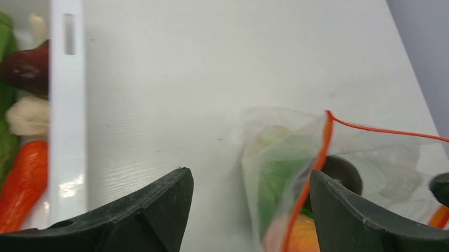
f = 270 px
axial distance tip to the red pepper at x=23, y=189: 5 cm.
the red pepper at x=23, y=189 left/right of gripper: Left.
